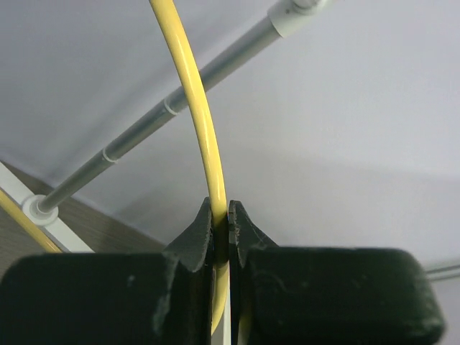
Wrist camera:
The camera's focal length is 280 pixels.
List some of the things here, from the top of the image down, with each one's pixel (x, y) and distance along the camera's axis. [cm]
- grey metal pole: [263, 34], 23.6 cm
- white bar: [65, 238], 50.7 cm

